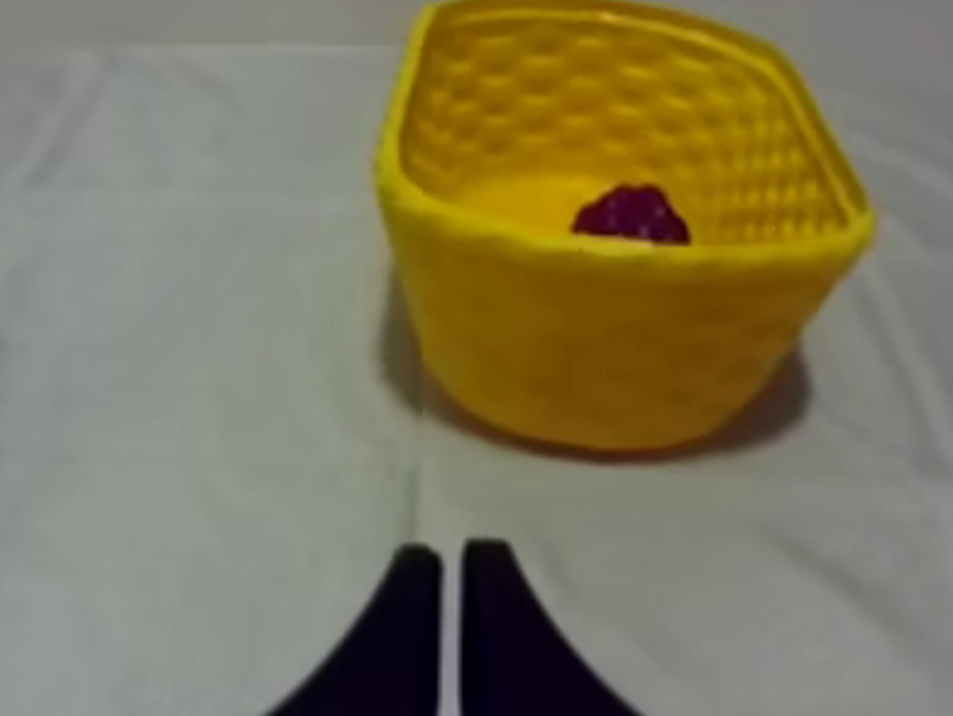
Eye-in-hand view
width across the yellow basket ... 159mm
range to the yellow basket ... 309mm
